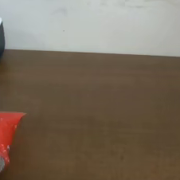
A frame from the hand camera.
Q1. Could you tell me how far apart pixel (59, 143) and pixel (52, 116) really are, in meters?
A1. 0.064 m

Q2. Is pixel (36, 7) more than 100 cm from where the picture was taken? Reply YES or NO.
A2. NO

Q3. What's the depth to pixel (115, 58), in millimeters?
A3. 600 mm

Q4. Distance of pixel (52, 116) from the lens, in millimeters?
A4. 408 mm

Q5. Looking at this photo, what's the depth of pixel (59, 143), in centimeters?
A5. 35.5 cm

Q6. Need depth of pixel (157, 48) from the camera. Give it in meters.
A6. 0.626 m

